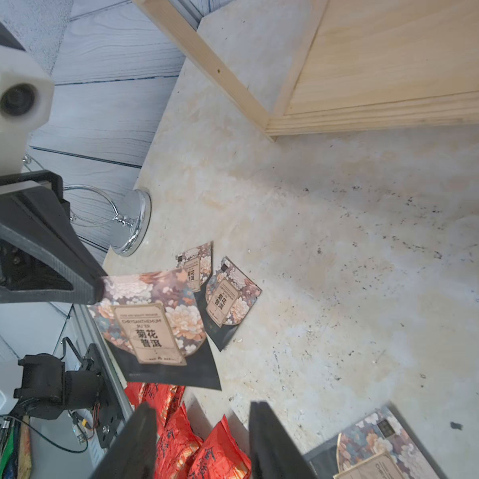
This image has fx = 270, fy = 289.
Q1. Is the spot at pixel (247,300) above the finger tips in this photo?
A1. yes

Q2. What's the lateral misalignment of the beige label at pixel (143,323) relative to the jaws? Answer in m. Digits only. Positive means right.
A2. -0.033

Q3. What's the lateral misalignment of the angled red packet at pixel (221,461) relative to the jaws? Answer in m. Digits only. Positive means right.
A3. +0.016

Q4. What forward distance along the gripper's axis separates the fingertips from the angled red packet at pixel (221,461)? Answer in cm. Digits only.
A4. 9.2

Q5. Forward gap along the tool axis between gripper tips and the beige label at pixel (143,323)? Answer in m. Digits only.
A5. 0.050

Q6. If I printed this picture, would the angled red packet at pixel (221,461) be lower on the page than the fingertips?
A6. yes

